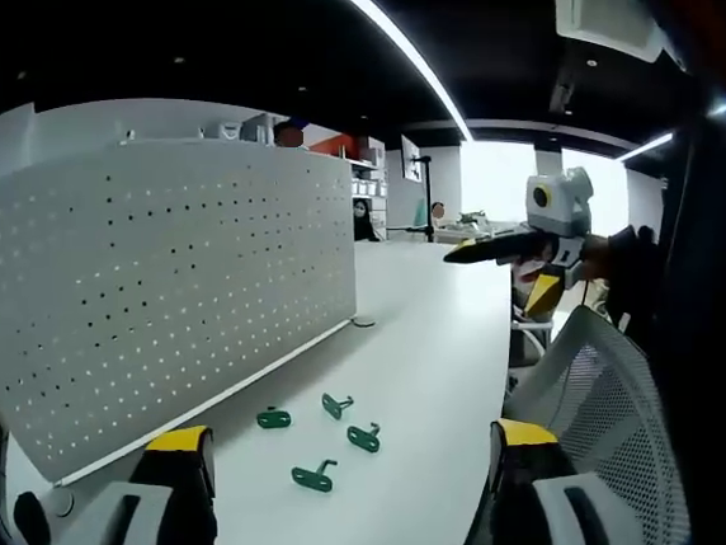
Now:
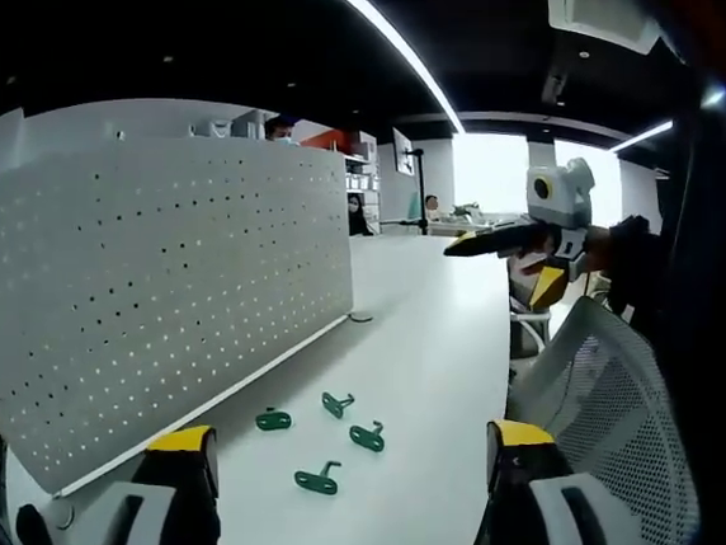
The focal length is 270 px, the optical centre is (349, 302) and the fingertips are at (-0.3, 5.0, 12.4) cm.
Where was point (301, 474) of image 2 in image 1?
[298, 471]
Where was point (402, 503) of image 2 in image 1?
[396, 503]
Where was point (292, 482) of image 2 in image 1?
[289, 478]
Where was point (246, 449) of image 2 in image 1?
[247, 445]
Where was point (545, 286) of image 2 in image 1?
[540, 293]
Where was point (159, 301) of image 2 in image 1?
[166, 300]
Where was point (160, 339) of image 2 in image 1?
[166, 337]
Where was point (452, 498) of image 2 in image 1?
[445, 500]
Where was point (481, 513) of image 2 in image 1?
[473, 515]
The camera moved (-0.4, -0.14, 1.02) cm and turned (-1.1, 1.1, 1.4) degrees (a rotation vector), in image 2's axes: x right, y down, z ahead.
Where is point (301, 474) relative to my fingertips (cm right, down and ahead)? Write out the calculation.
Same point in image 1: (298, 471)
Lens distortion: too large to triangulate
Depth by eye: about 22.1 cm
Right of the camera: about -4.7 cm
Down from the camera: about 16.7 cm
From the fingertips = (right, down, depth) - fingertips = (-4.7, 16.7, 22.1) - (-0.3, 5.0, 12.4) = (-4.4, 11.7, 9.7) cm
Between the fingers? no
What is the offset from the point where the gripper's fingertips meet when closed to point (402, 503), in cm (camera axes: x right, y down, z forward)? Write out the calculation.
Same point in image 1: (396, 503)
Lens distortion: too large to triangulate
Depth by eye: about 19.9 cm
Right of the camera: about 5.1 cm
Down from the camera: about 19.0 cm
From the fingertips = (right, down, depth) - fingertips = (5.1, 19.0, 19.9) - (-0.3, 5.0, 12.4) = (5.4, 14.0, 7.5) cm
Between the fingers? no
